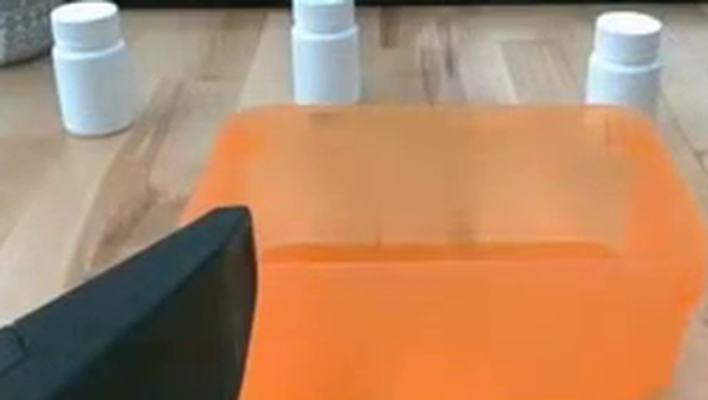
If you cut the photo in half but wanted to keep the bottle at column 94, row 78, which half would you keep, left or right?
Options: left | right
left

For someone facing the lens head-on, which arm, left or right, could reach the bottle at column 94, row 78 without crossing their body?
Options: right | left
right

